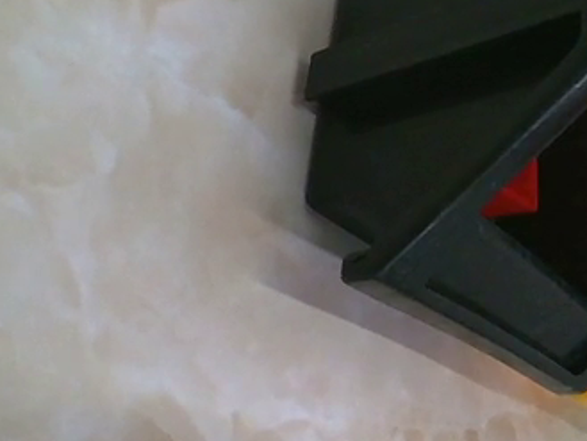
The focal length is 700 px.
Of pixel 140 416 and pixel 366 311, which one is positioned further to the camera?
pixel 366 311

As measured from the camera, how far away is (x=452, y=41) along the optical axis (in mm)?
154

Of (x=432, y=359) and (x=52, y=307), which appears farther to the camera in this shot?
(x=432, y=359)

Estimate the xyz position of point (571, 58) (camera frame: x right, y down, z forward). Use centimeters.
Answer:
(5.2, -3.0, 13.2)

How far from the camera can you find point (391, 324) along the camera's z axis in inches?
8.02

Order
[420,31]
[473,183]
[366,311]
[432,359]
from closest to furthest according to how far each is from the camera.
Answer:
[473,183] < [420,31] < [366,311] < [432,359]

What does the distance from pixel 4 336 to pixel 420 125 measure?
9.9cm

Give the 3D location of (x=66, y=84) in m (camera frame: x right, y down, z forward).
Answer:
(-0.043, -0.026, 0.132)

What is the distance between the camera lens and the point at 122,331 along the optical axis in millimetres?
133

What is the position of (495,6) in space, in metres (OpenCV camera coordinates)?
(0.043, -0.045, 0.150)

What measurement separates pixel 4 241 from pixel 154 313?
0.03 meters

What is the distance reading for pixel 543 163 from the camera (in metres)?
0.26

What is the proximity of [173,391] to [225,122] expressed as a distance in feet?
0.20

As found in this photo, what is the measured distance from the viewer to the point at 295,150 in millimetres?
181

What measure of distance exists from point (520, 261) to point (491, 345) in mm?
29

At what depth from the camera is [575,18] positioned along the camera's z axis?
0.446 ft

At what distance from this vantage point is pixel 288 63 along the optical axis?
0.18m

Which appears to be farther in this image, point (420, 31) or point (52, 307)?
point (420, 31)

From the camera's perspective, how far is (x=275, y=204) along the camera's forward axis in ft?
0.56

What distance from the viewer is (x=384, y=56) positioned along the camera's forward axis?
6.58 inches

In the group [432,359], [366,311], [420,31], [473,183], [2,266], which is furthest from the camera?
[432,359]

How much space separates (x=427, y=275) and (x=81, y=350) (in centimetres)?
7.3

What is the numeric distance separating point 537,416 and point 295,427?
5.74 inches
